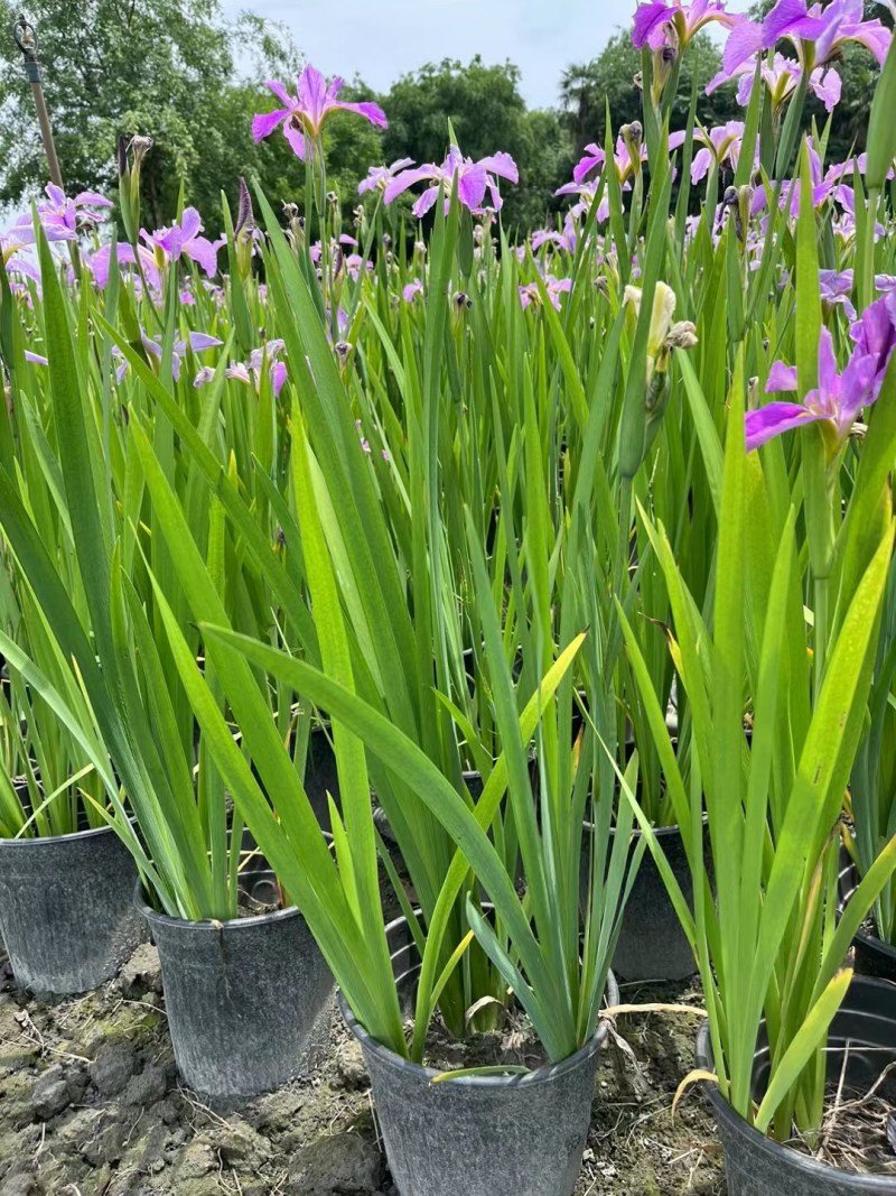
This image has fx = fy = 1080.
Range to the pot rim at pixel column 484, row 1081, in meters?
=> Somewhere near 0.827 m.
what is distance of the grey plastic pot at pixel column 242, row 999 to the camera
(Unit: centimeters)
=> I'd say 103.4 cm.
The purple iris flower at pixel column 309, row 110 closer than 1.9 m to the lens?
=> Yes.
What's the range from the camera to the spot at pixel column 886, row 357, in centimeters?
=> About 68.9 cm.
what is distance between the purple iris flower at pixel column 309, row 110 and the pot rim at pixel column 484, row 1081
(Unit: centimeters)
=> Best guess: 97.6 cm.
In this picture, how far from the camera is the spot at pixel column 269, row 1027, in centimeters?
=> I'd say 105.2 cm.
